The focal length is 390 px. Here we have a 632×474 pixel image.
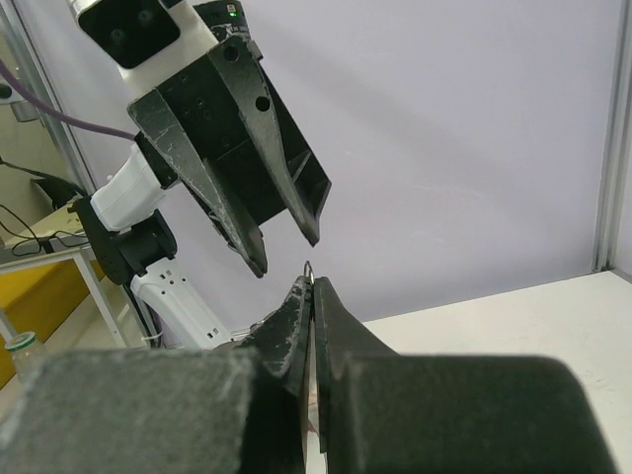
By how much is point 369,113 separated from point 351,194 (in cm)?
15.7

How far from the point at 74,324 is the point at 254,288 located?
7.380ft

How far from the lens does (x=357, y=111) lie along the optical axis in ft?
2.303

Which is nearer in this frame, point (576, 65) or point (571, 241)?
point (576, 65)

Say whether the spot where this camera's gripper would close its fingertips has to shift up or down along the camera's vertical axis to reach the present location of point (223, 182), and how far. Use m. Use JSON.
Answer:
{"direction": "up", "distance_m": 0.049}

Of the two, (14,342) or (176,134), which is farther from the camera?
(14,342)

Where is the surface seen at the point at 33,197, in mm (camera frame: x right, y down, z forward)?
(-2277, -334, 3043)

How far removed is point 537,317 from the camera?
722 mm

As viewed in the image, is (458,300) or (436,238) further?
(458,300)

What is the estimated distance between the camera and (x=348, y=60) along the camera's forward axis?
26.19 inches

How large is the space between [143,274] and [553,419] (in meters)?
0.545

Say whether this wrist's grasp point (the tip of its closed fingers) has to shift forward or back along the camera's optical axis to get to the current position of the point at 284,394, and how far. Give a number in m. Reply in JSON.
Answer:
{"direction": "back", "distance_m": 0.104}

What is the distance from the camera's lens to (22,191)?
293.8 centimetres

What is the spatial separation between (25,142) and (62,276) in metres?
0.926

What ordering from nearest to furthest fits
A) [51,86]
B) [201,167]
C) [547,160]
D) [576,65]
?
[201,167]
[51,86]
[576,65]
[547,160]

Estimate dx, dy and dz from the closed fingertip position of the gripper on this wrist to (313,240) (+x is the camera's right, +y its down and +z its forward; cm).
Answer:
(0.0, -1.7, 3.2)

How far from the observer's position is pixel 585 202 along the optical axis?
31.87 inches

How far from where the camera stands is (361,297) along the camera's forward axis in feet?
2.838

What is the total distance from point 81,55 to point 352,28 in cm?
45.5

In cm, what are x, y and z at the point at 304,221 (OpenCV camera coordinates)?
(-0.6, -0.8, 17.6)

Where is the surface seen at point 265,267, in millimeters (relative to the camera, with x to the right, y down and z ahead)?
(-25, 13, 184)

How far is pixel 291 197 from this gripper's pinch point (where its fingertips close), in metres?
0.049

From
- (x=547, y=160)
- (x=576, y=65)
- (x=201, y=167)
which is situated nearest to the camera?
(x=201, y=167)

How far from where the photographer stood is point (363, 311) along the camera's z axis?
34.65 inches

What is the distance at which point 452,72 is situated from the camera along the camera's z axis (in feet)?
2.249

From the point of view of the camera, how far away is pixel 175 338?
856 millimetres

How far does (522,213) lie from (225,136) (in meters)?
0.762
